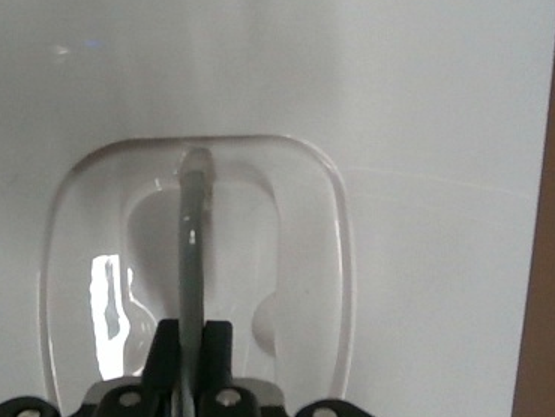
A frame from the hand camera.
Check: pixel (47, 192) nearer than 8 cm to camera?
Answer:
No.
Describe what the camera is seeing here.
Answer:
A glossy, pale surface fills most of the view, with a rounded-square recessed area on the left side. A grey bar runs up the middle of that area, and black gripper parts with screws show along the bottom. A strip of brown runs down the right edge.
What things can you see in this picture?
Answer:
A glossy white surface with a rounded recess, a grey bar, black gripper parts with screws, and a brown strip at the side.
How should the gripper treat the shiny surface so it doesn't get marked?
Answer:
Touch it lightly and avoid scraping.
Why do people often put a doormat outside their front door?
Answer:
So that people can wipe dirt and water off their shoes before coming in.
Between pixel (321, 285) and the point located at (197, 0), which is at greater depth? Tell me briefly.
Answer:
Pixel (321, 285) is the farther one.
